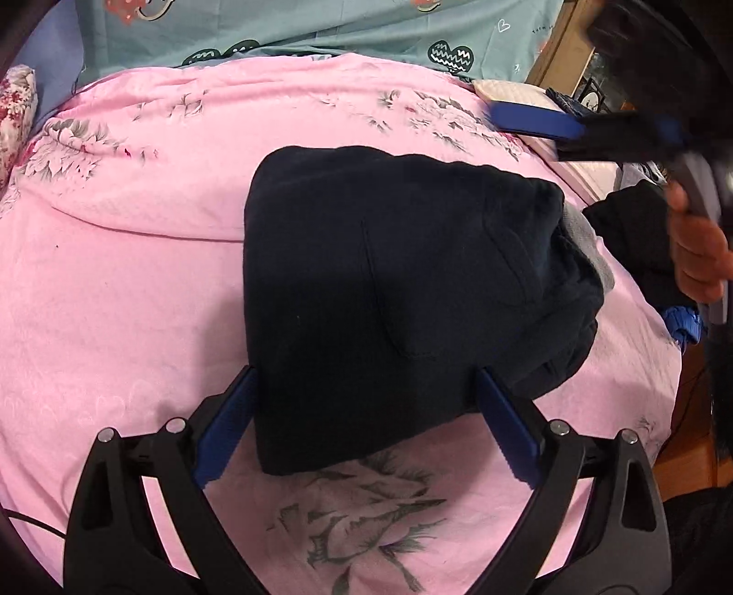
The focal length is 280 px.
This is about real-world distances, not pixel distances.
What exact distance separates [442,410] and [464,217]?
0.095 meters

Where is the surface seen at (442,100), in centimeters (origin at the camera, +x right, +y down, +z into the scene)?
(14.3, -36.1, 42.7)

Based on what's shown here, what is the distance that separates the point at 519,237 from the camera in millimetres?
139

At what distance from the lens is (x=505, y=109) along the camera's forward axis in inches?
4.24

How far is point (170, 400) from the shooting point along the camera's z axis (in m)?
0.103

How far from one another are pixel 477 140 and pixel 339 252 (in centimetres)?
38.4

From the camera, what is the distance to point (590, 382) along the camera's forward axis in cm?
16.1

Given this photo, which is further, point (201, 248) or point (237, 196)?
point (237, 196)

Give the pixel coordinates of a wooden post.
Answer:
(559, 50)

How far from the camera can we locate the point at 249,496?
0.288 ft

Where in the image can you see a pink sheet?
[138,284]

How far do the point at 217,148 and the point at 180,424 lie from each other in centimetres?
23.9

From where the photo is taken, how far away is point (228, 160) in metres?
0.204

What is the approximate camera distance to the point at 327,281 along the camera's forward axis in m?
0.116

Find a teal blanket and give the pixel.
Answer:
(320, 26)

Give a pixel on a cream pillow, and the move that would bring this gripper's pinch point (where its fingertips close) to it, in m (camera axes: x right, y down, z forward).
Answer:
(509, 90), offset (0.340, -0.514, 0.347)

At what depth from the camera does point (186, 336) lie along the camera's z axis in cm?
12.3

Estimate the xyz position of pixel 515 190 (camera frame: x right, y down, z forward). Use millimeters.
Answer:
(93, -64, 151)

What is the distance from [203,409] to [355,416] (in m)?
0.056

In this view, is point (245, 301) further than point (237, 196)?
No
